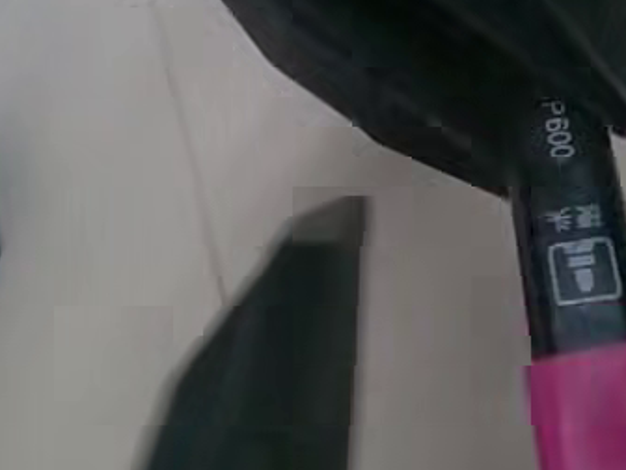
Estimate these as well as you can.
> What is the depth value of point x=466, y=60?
0.074 m.
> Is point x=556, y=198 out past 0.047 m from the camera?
Yes.
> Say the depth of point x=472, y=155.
0.074 m.
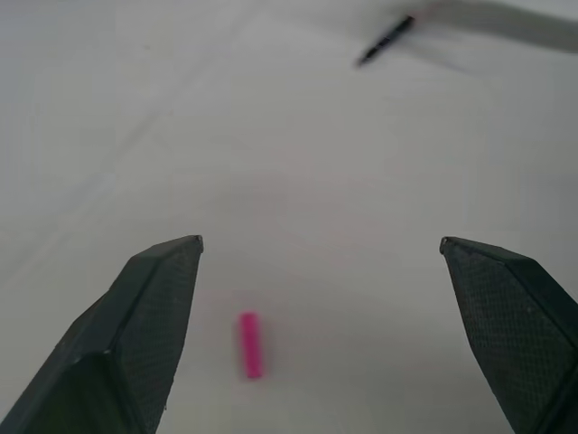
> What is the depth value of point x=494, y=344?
0.077 m.
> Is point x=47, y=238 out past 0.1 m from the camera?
Yes.
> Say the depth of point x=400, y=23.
0.365 m.
